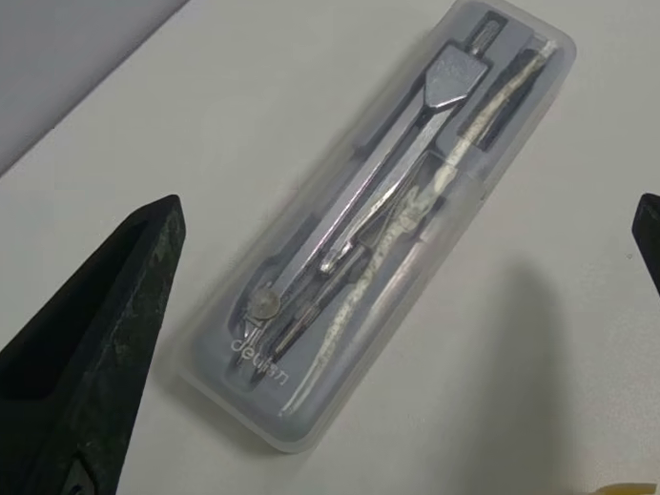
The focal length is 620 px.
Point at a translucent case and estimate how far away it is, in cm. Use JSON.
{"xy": [374, 229], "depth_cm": 16.0}
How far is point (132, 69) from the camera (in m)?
0.190
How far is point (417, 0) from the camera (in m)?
0.204
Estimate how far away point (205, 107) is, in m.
0.185
